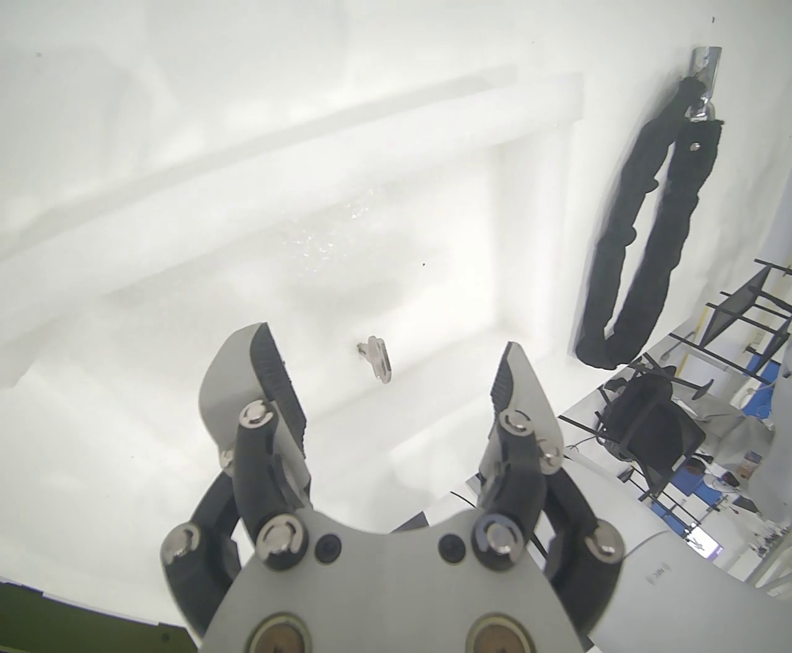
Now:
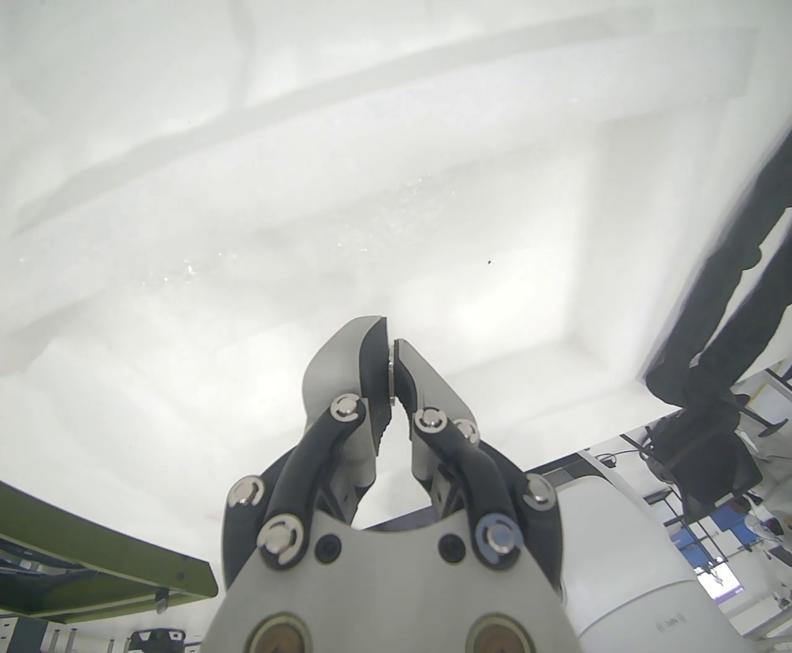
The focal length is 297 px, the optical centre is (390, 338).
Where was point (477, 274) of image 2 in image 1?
[417, 274]
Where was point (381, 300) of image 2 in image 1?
[341, 305]
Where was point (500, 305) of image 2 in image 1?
[440, 299]
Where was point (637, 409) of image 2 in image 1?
[575, 382]
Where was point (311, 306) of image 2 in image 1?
[279, 318]
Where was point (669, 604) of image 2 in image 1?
[652, 559]
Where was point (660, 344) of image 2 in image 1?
[577, 319]
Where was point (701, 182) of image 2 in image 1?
[576, 183]
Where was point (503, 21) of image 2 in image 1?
[405, 79]
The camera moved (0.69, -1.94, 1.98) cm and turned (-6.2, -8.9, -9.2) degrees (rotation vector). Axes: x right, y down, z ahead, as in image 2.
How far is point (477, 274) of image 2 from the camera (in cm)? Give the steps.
Same point in image 1: (417, 274)
Lens distortion: small
Corrected for the turn = (417, 274) rotated by (6.2, 8.9, 9.2) degrees = (479, 246)
Disparity in y = 246 - 274 = -28 px
Pixels from centre = 246 - 338 = -92 px
Depth = (focal length * move down - pixels from centre * move ahead) / disparity = (297 * (-1.94) - (-92) * 1.98) / (-28) = (-576.18 - (-182.16)) / (-28) = -394.02 / (-28) = 14.1 cm
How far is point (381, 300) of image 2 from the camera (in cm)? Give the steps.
Same point in image 1: (341, 305)
Lens distortion: small
Corrected for the turn = (341, 305) rotated by (6.2, 8.9, 9.2) degrees = (395, 269)
Disparity in y = 269 - 300 = -31 px
Pixels from centre = 269 - 338 = -69 px
Depth = (focal length * move down - pixels from centre * move ahead) / disparity = (297 * (-1.94) - (-69) * 1.98) / (-31) = (-576.18 - (-136.62)) / (-31) = -439.56 / (-31) = 14.2 cm
